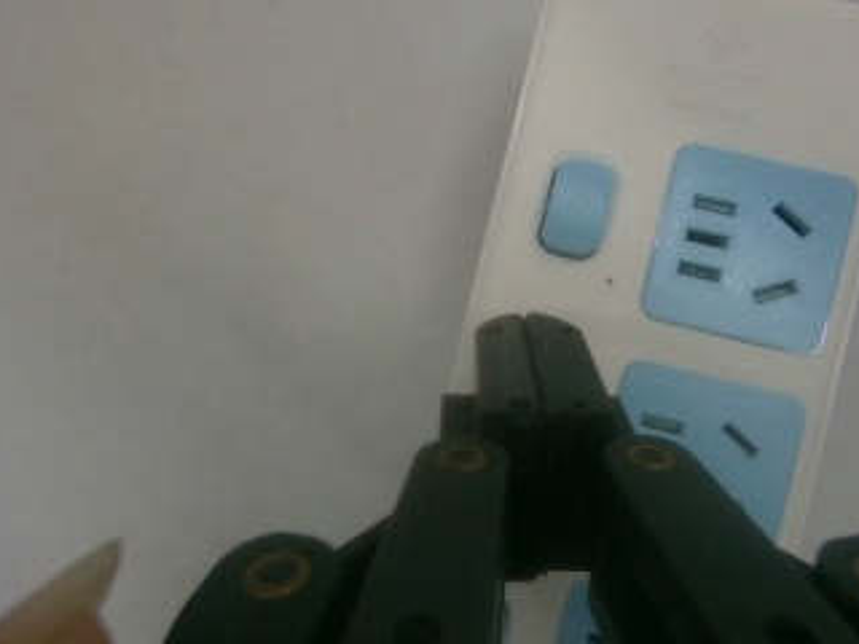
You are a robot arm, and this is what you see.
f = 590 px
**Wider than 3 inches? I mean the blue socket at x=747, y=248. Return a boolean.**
False

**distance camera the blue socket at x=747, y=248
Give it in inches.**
About 4.3 inches.

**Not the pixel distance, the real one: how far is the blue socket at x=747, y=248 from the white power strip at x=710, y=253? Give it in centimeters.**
About 0.7 centimeters.

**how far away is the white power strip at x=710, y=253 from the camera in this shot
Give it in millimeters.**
About 109 millimeters.

